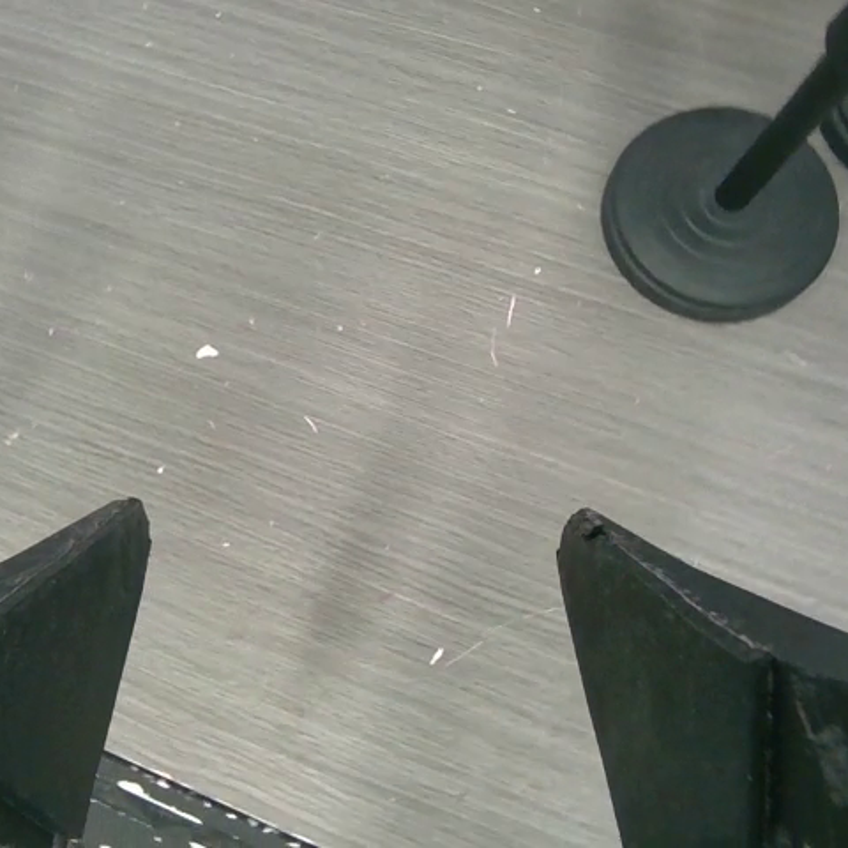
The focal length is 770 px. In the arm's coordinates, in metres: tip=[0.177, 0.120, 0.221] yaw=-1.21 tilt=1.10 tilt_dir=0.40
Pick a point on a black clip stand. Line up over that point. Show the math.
Black clip stand: at (719, 242)
Where the gripper would land: (390, 575)
Offset right in the image: about 0.159 m
Offset up in the image: about 0.154 m
Image right, in the arm's axes = (cos(yaw), sin(yaw)) = (cos(-1.21), sin(-1.21)) = (0.353, -0.936)
Image up, in the arm's axes = (-sin(yaw), cos(yaw)) = (0.936, 0.353)
Move = offset right * image right + offset up * image up = 0.159 * (0.353, -0.936) + 0.154 * (0.936, 0.353) = (0.200, -0.094) m
New position = tip + move = (0.177, 0.120) + (0.200, -0.094) = (0.377, 0.026) m
Length of the move = sqrt(0.200^2 + (-0.094)^2) = 0.221 m
Lined up before the move (within 0.02 m)? 0.221 >= 0.02, so no
